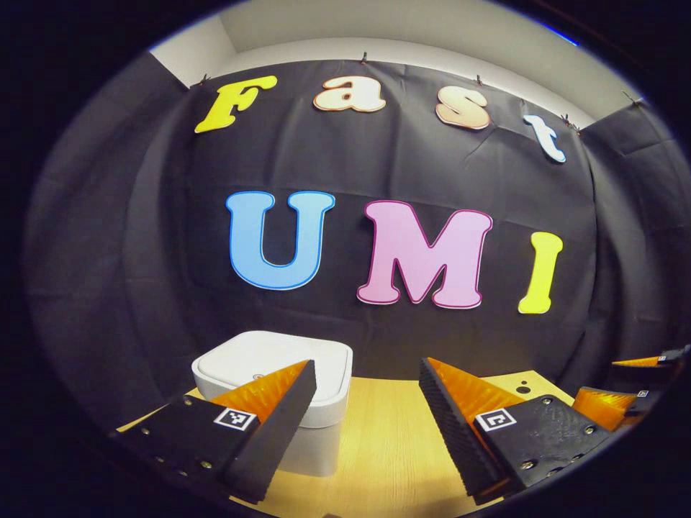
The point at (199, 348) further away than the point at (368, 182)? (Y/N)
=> Y
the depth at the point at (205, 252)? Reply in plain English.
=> Depth: 67.6 cm.
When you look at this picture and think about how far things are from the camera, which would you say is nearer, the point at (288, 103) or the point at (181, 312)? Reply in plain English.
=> the point at (288, 103)
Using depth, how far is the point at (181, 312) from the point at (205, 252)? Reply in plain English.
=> About 30.3 cm, straight-line.
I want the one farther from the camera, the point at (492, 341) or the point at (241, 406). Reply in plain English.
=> The point at (492, 341) is more distant.
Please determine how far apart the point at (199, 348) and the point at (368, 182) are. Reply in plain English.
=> That's roughly 94.2 cm.
